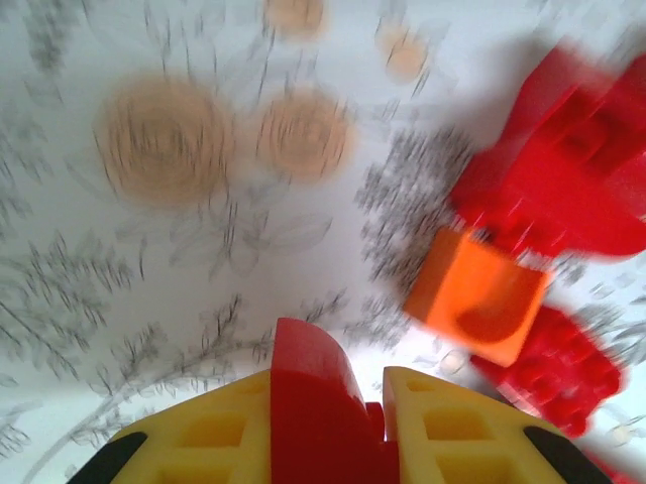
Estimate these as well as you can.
### Which half of the picture (left or right) would you mask so that the orange lego at pixel x=471, y=294 disappears?
Options: right | left
right

### Which sideways direction, left or right, would not bring the gripper nearer to the orange lego at pixel x=471, y=294 as the camera sees it?
Options: left | right
left

